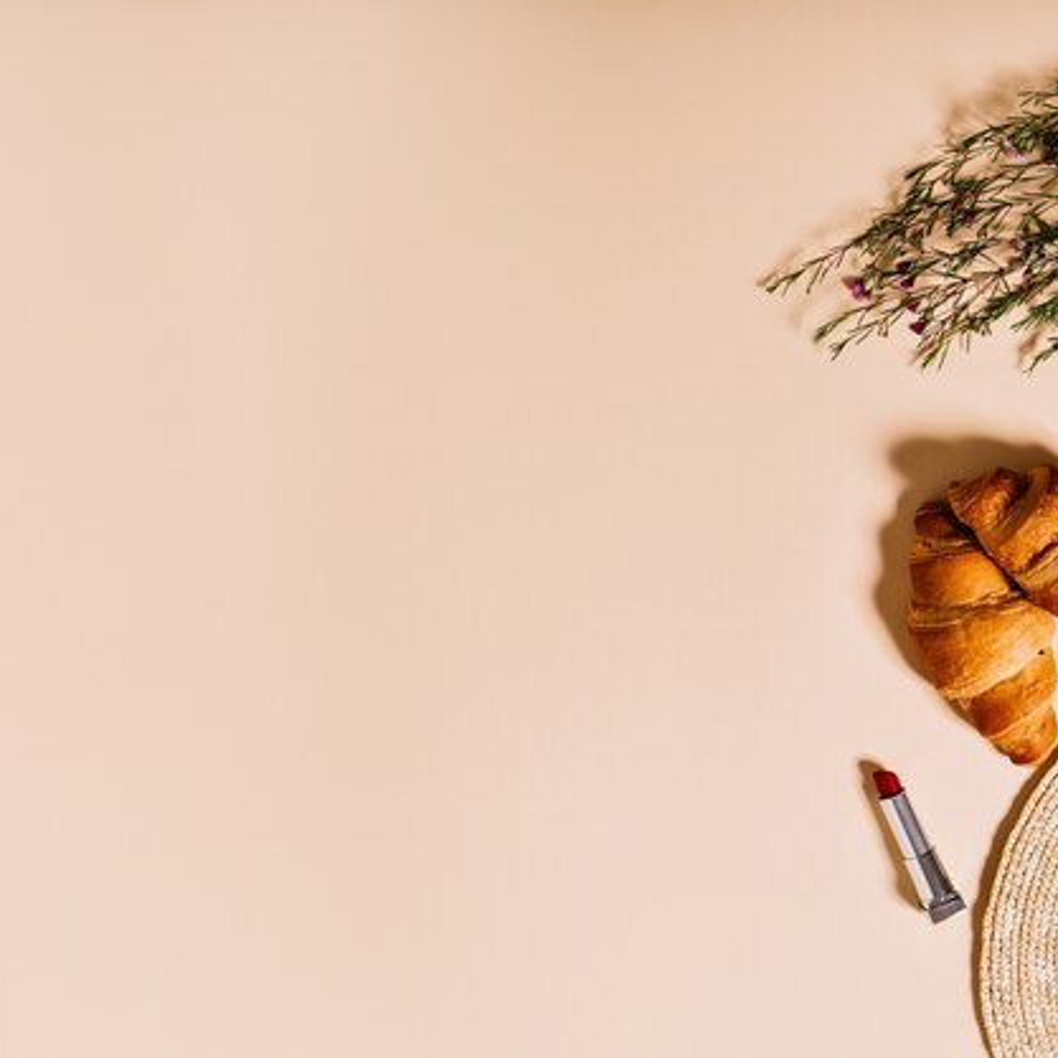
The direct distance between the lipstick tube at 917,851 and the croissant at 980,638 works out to 12.1 centimeters.
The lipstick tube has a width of 1.6 centimeters.
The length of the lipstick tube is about 8.4 centimeters.
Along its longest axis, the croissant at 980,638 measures 14.0 centimeters.
